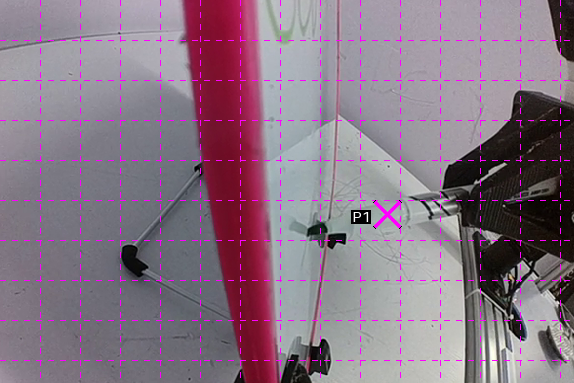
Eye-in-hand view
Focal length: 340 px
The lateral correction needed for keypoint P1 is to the right.
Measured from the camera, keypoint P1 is 4 inches away.
